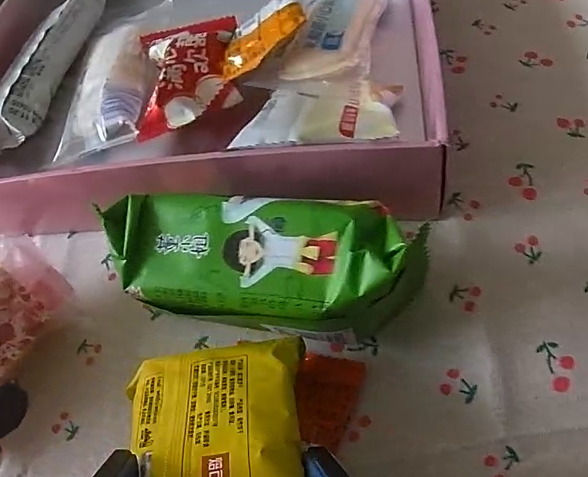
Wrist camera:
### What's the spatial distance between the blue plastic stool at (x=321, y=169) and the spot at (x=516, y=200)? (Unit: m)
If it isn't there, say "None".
None

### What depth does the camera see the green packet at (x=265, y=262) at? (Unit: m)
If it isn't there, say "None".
Approximately 0.170 m.

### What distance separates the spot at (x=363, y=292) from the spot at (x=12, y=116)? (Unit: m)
Approximately 0.211 m.

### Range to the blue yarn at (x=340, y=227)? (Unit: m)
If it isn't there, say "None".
None

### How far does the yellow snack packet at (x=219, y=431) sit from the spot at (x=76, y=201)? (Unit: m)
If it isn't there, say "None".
Approximately 0.138 m.

